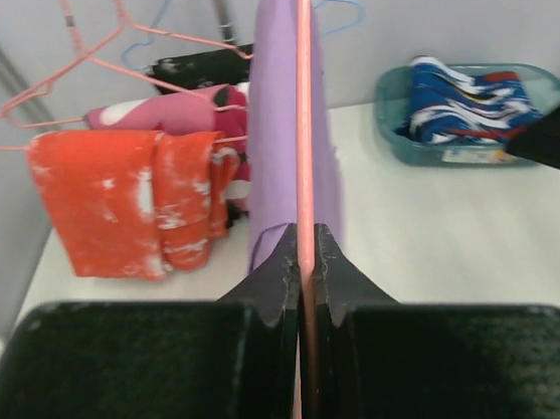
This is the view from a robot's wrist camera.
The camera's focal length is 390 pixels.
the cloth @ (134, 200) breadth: 25.3 cm.
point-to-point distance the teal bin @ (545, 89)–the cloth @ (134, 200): 80.1 cm.
